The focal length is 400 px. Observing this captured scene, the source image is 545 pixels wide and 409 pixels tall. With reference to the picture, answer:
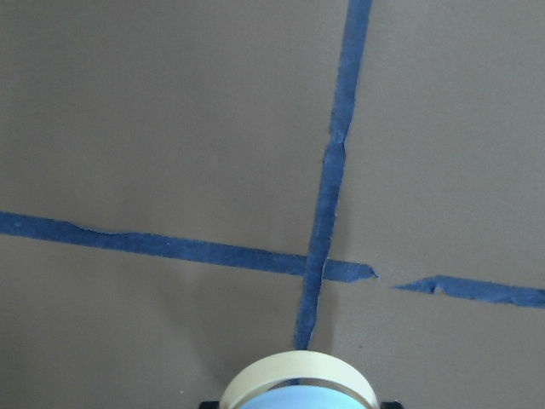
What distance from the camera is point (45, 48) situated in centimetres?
16.5

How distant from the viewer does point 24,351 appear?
0.597 feet

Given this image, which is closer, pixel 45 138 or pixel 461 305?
pixel 45 138

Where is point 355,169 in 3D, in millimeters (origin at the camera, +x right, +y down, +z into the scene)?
(38, -17, 182)

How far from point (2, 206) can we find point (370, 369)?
0.186 m

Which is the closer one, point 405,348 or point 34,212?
point 34,212

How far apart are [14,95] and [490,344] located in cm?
25.0

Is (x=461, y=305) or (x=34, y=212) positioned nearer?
(x=34, y=212)

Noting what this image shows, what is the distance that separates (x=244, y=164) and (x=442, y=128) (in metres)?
0.092

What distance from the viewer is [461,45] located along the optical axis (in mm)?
178

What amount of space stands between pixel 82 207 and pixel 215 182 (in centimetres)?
5.9

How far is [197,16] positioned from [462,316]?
186 mm

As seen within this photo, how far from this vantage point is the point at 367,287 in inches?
7.46

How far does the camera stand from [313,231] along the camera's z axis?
0.604ft

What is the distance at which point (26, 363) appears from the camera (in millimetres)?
183

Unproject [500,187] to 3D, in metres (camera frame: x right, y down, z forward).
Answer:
(0.108, -0.009, 0.188)

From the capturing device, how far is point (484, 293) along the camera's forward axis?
0.638 ft

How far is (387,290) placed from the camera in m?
0.191

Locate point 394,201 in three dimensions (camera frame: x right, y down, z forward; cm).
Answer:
(5.7, -0.2, 18.5)

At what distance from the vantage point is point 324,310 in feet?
0.621

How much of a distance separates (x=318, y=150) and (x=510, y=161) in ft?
0.302
